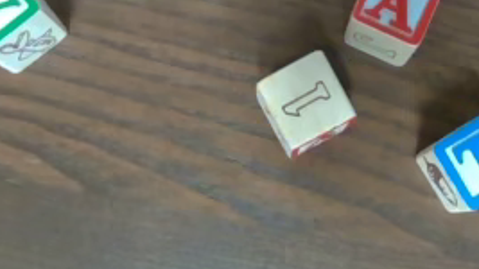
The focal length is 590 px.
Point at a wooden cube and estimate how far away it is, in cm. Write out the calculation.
Location: (304, 99)
Edge pixels: (285, 66), (325, 141)
Span in the image = sqrt((325 - 285)^2 + (141 - 66)^2) = 85 px
True span ≈ 3.3 cm
Distance = focal length * true span / span in the image = 590 * 3.3 / 85 = 22.9 cm
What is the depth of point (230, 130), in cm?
25.6
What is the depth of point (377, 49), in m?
0.25
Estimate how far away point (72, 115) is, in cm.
25.5
